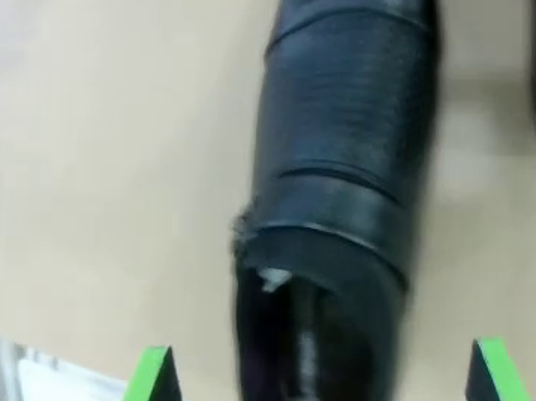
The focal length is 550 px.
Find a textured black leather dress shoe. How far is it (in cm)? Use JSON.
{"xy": [324, 247], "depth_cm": 19.1}
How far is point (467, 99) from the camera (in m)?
0.26
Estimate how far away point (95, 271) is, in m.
0.34
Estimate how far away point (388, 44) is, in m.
0.22
